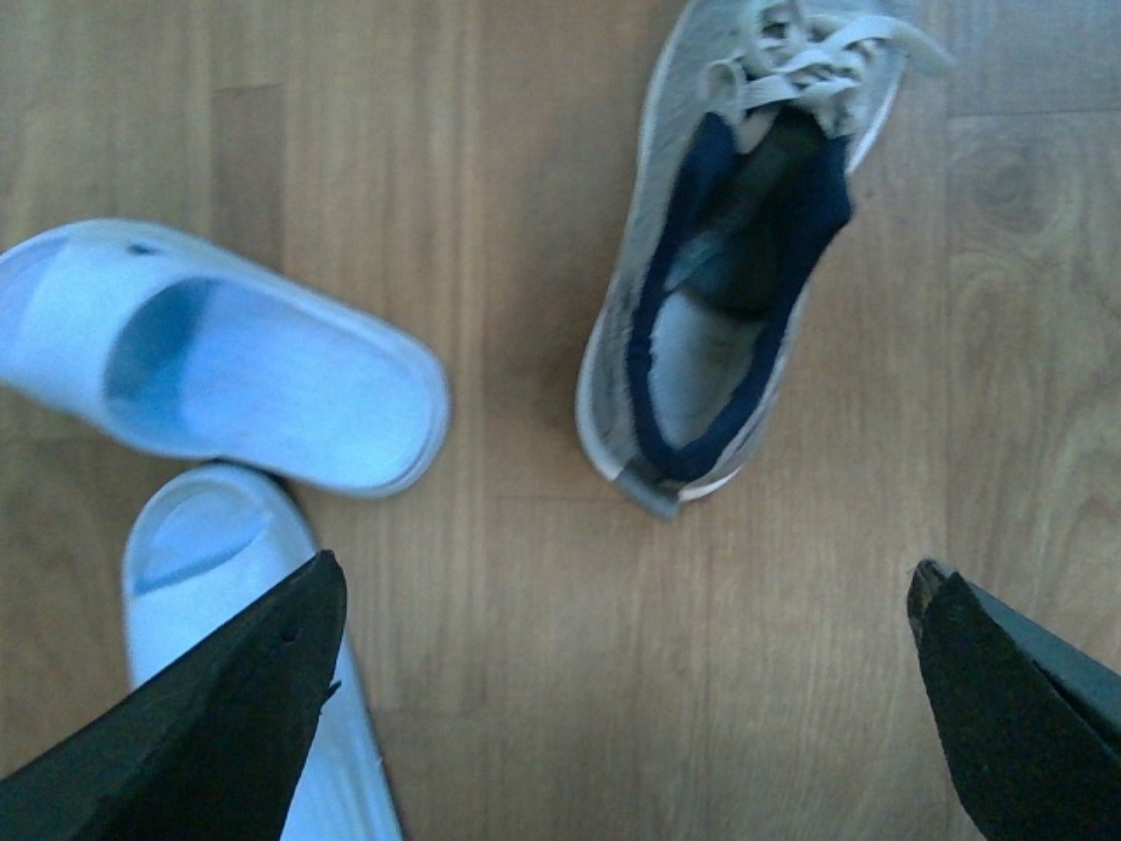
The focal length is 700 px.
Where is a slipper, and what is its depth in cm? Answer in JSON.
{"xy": [219, 381], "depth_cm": 33.3}
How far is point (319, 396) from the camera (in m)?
0.332
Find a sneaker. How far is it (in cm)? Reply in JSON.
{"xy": [773, 91], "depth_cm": 22.1}
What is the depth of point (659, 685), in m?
0.331
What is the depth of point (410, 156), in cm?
34.5
